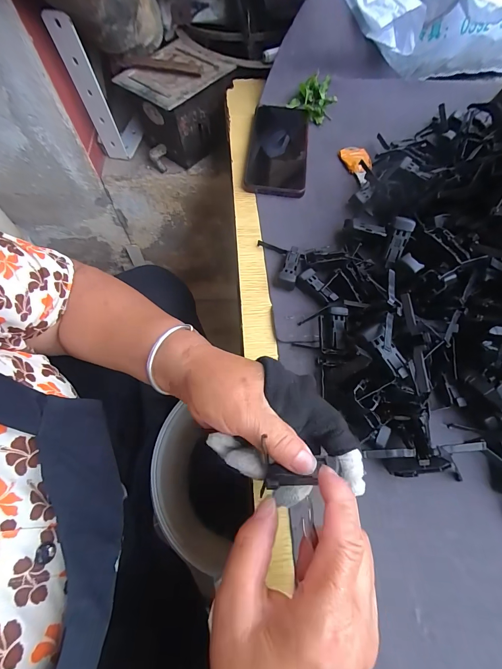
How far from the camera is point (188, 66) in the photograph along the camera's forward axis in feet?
1.53

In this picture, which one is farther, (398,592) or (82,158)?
(82,158)

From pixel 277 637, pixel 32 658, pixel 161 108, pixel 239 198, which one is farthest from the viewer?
pixel 161 108

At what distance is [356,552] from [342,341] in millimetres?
183

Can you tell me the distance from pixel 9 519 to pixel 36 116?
1.693ft

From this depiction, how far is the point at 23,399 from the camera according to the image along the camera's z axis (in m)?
0.21

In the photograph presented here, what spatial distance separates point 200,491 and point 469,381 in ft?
1.64

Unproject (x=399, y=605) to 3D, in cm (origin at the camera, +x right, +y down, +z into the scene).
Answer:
(10.7, 19.6, 22.7)

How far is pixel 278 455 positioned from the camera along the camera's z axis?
19.8 cm

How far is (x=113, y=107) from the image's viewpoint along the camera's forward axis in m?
0.54

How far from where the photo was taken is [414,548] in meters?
0.25

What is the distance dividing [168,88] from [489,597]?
66.6cm

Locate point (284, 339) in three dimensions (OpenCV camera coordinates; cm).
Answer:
(3.3, 0.5, 31.2)

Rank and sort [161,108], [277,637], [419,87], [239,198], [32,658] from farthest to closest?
[419,87] → [161,108] → [239,198] → [32,658] → [277,637]

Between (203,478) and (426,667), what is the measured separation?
46.0 centimetres

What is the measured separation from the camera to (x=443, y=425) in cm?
29.0

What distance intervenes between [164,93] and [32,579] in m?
0.57

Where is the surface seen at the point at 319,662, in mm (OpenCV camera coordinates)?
(29, 140, 133)

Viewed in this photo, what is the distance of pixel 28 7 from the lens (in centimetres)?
37.7

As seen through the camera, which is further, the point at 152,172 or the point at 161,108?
the point at 152,172

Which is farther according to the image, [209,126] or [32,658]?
[209,126]

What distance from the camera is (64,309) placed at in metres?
0.30

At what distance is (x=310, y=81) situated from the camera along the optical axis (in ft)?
1.51
